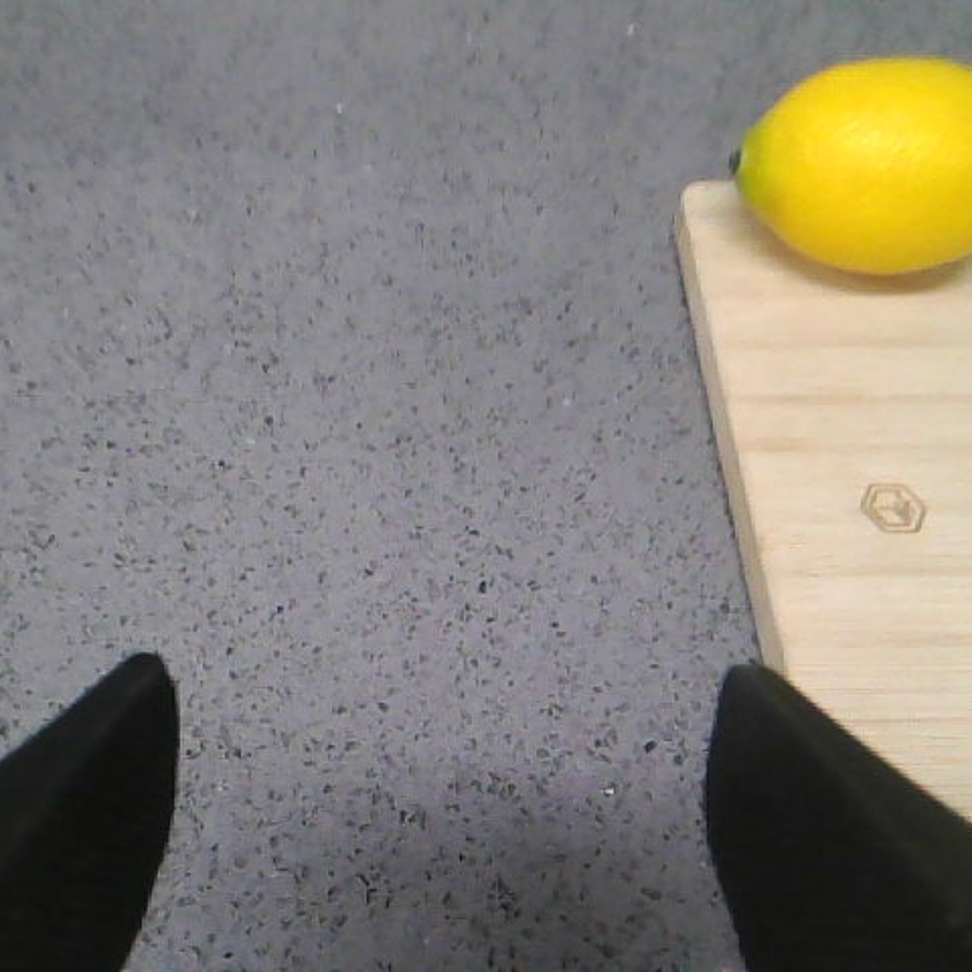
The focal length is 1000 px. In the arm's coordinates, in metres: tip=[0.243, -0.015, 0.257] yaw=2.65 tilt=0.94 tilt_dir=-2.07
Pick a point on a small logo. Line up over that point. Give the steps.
Small logo: pixel (896, 505)
Going straight down, the gripper lands at: (421, 923)
Error right in the picture ~ 0.129 m
Error up in the picture ~ 0.106 m
Picture right, in the arm's axes = (cos(yaw), sin(yaw)) = (cos(2.65), sin(2.65)) = (-0.882, 0.472)
Picture up, in the arm's axes = (-sin(yaw), cos(yaw)) = (-0.472, -0.882)
Move = error right * picture right + error up * picture up = 0.129 * (-0.882, 0.472) + 0.106 * (-0.472, -0.882) = (-0.164, -0.033) m
Target = tip + move = (0.243, -0.015) + (-0.164, -0.033) = (0.079, -0.048) m
Distance to move = sqrt((-0.164)**2 + (-0.033)**2) = 0.167 m
Lined up before moving (within 0.02 m)? 0.167 >= 0.02, so no
